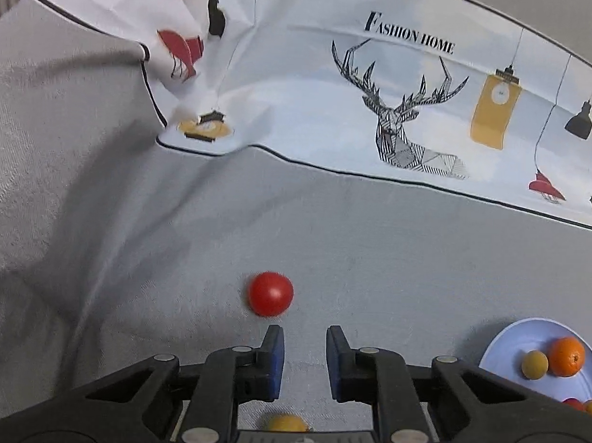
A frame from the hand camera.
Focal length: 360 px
Estimate the width of the small red tomato at (270, 291): is it above 8 cm? (yes/no)
Answer: no
To get to the small red tomato at (270, 291), must the orange at (568, 351) move right or left in the picture?
Answer: left
